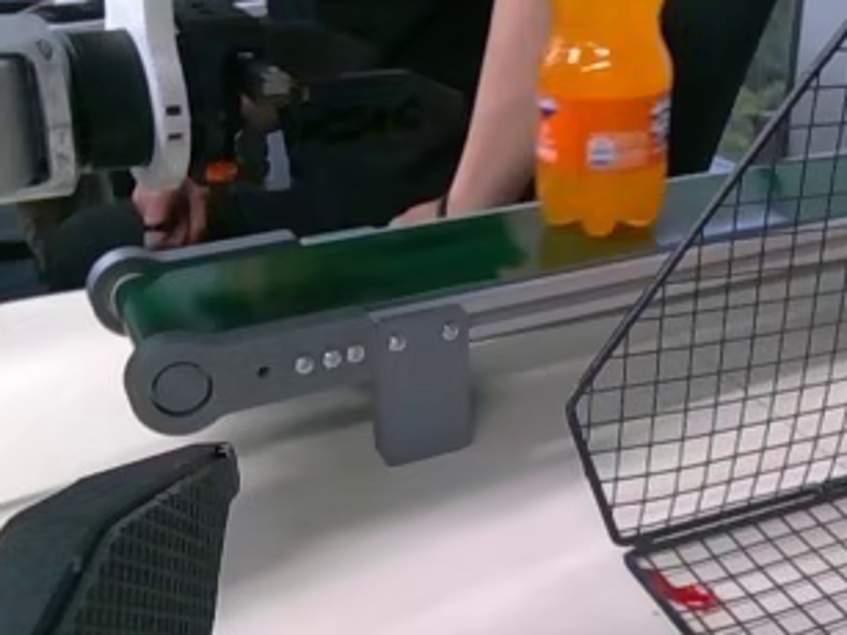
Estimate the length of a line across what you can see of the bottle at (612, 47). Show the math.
True span ~ 5.3 cm
Opposite edges: (551, 45), (667, 50)
Span in pixels = sqrt((667 - 551)**2 + (50 - 45)**2) = 116 px
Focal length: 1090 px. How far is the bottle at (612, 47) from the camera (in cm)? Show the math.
Distance from the camera = focal length * true span / span in pixels = 1090 * 5.3 / 116 = 49.8 cm
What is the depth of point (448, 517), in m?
0.444
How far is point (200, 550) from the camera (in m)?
0.089
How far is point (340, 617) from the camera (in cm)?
39.0
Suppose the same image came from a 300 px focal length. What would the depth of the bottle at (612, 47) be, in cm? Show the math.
Distance from the camera = focal length * true span / span in pixels = 300 * 5.3 / 116 = 13.7 cm
